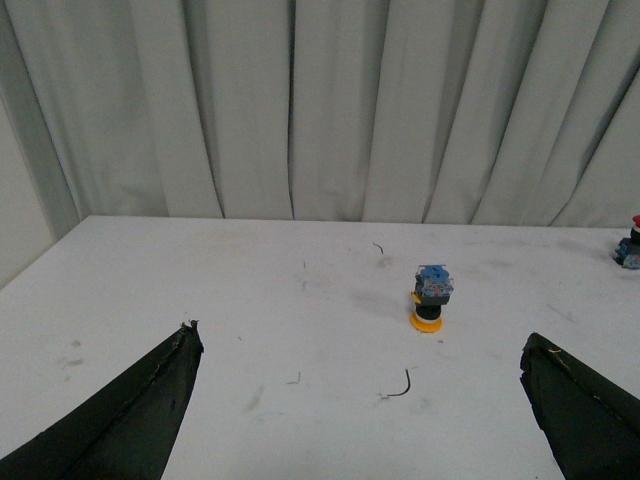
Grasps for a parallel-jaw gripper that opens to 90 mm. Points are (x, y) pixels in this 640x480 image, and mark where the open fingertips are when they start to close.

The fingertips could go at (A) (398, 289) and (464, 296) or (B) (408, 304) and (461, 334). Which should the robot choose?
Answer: A

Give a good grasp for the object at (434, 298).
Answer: [[406, 282], [452, 310]]

